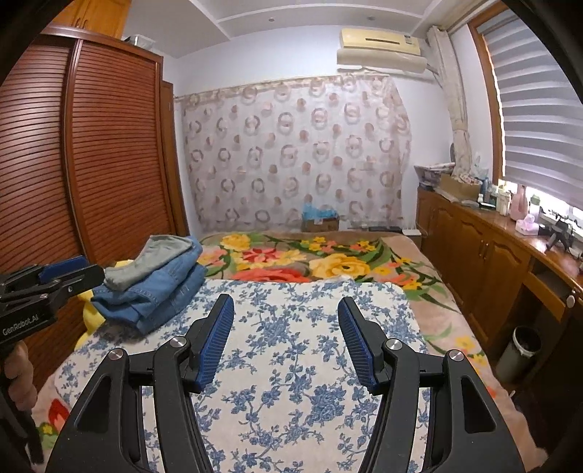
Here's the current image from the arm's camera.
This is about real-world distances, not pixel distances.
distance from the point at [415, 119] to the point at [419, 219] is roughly 3.4 ft
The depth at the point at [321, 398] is 0.8 ft.
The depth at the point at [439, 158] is 5.9 ft.
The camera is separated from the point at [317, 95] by 5.8 ft.
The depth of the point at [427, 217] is 5.9 ft.
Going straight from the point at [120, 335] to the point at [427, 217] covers 7.4 ft.
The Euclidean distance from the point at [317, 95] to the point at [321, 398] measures 7.3 ft.
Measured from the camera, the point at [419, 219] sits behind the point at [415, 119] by 1.0 ft.
